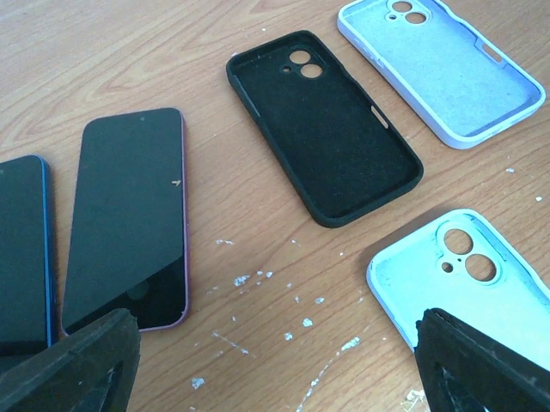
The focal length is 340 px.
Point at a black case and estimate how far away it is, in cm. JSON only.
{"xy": [348, 165], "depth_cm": 21.4}
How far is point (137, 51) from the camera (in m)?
0.28
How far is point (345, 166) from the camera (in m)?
0.21
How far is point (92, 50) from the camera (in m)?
0.28
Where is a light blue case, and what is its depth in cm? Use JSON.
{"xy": [468, 93], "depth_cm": 23.5}
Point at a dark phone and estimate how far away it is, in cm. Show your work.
Position in the image: (129, 236)
Opposite edges: (73, 221), (186, 220)
Size in pixels = √((186 - 73)² + (221 - 220)²) = 113 px
True size ≈ 7.0 cm
Distance = focal length · true size / size in pixels = 340 · 7.0 / 113 = 21.1 cm
